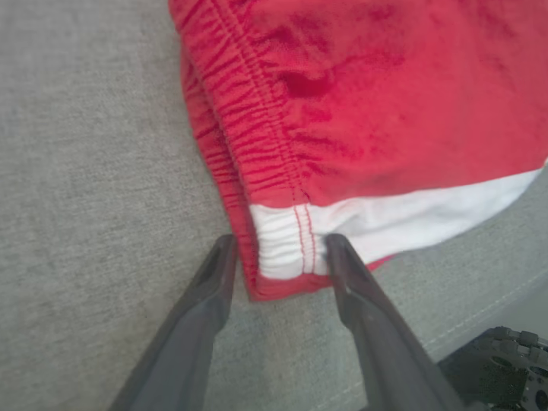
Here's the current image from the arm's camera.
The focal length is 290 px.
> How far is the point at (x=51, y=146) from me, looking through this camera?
9.6 centimeters
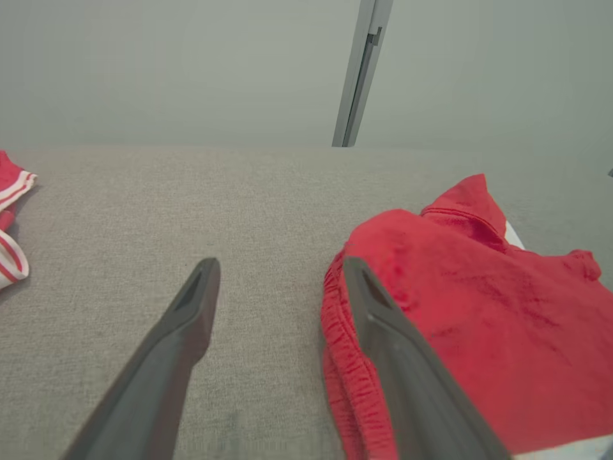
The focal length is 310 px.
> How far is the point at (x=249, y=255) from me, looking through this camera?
24.5 centimeters
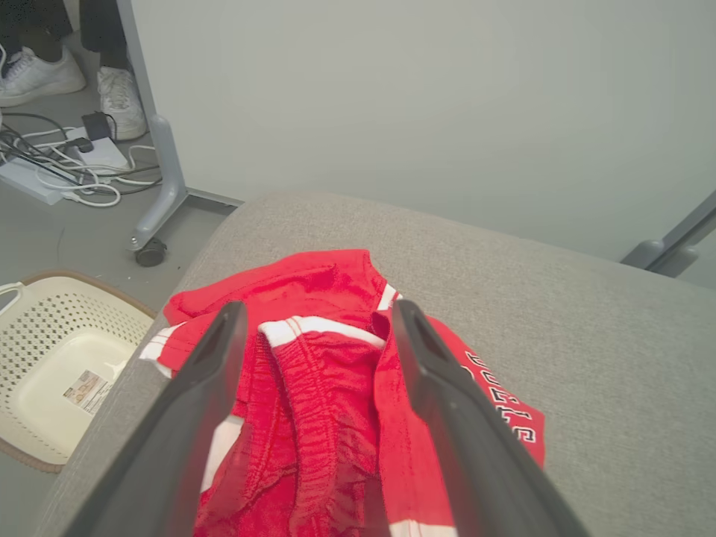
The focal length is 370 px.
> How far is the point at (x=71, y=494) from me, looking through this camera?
20.3 centimeters
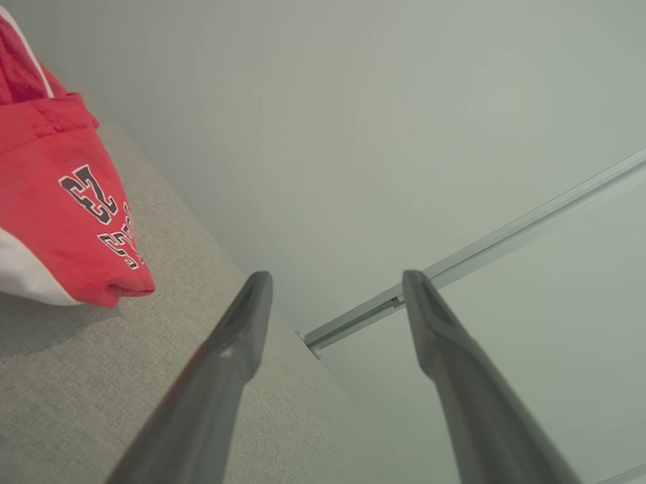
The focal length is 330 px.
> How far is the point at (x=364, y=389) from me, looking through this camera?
88.1 centimeters
